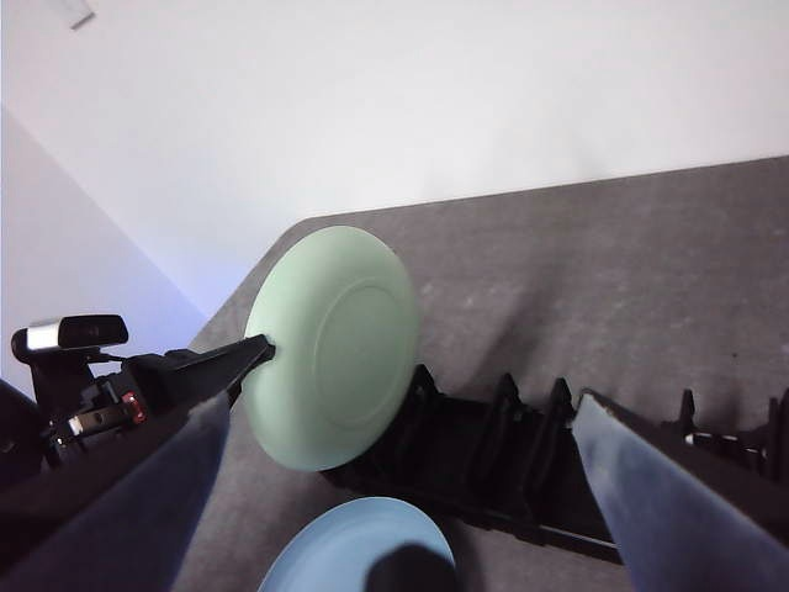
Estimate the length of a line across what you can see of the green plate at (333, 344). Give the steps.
Real size ≈ 19.4 cm
Opposite edges: (328, 469), (334, 226)
Apparent size = sqrt((334 - 328)^2 + (469 - 226)^2) = 243 px
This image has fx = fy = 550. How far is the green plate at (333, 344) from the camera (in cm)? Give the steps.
Depth = focal length * real size / apparent size = 550 * 19.4 / 243 = 43.9 cm
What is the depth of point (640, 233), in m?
0.657
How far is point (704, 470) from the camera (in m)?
0.092
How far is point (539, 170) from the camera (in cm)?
81.0
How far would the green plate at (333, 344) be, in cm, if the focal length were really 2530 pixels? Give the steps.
Depth = focal length * real size / apparent size = 2530 * 19.4 / 243 = 202.0 cm
